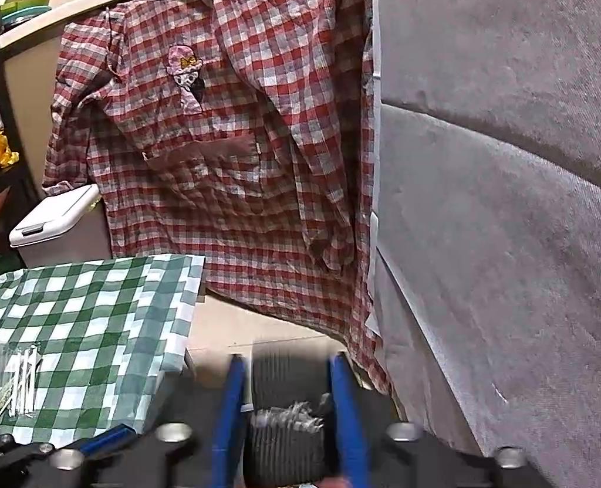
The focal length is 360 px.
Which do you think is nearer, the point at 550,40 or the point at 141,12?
the point at 550,40

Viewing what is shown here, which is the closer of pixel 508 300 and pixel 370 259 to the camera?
pixel 508 300

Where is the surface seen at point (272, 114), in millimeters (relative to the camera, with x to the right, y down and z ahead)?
(-43, -204, 540)

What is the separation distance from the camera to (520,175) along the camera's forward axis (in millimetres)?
173

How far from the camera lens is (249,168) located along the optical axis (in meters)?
0.658

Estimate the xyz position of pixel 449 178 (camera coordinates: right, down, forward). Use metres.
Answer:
(0.116, -0.053, 0.264)

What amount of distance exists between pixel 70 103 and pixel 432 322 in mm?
830

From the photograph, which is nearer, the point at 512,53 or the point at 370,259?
the point at 512,53

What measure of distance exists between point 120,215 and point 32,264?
258 mm

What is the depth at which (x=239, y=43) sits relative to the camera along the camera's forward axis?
501 mm

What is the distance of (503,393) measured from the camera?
0.191 metres

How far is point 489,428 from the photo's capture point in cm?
20.0

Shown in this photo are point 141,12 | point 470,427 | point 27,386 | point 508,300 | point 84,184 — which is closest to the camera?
point 508,300

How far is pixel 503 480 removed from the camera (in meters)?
0.053

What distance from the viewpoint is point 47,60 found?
638 mm

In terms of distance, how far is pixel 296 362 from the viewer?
11.0 centimetres

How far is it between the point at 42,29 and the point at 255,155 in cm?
66.6

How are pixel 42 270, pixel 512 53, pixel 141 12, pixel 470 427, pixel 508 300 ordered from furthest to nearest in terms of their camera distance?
pixel 141 12 → pixel 42 270 → pixel 470 427 → pixel 508 300 → pixel 512 53

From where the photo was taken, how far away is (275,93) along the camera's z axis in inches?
19.06

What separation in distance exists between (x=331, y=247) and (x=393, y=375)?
9.28 inches

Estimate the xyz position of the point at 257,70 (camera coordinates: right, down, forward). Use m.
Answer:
(-0.061, -0.258, 0.489)

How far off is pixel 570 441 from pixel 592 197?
0.118 metres

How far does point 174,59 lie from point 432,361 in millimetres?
688
